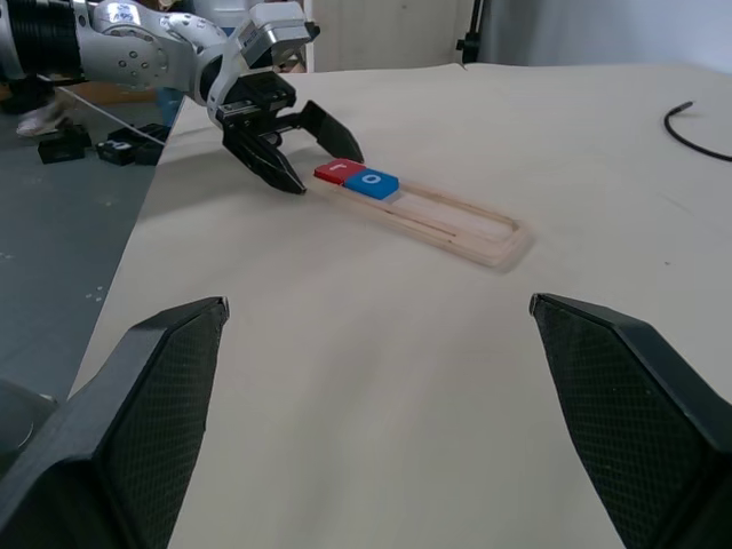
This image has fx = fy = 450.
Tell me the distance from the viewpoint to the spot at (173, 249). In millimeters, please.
about 299 mm
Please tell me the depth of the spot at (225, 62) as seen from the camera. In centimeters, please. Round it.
about 34 cm
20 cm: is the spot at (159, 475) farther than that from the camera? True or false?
false
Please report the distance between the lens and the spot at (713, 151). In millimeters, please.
about 443 mm
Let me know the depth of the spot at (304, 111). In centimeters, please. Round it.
about 40 cm
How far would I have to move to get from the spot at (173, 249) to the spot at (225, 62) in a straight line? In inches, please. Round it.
about 6 in
